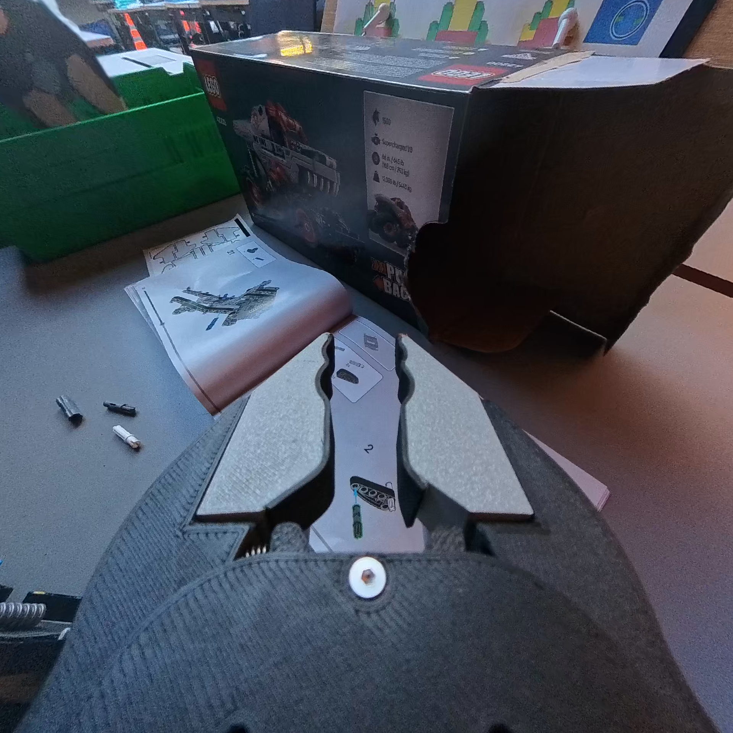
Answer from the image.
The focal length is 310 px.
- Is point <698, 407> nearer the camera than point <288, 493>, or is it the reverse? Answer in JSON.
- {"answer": "point <288, 493>"}
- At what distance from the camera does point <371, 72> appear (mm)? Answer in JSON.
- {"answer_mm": 152}
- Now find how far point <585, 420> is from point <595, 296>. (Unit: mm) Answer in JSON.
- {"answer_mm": 85}
